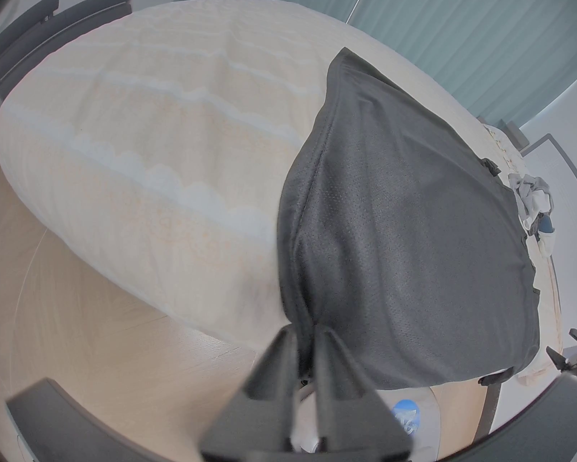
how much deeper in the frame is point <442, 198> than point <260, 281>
Estimated 56 millimeters.
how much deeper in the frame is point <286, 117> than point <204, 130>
Estimated 27 millimeters.
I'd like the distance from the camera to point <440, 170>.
About 161 millimeters.
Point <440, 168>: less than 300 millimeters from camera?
yes
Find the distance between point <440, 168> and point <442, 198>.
Roughly 46 millimeters in a straight line.
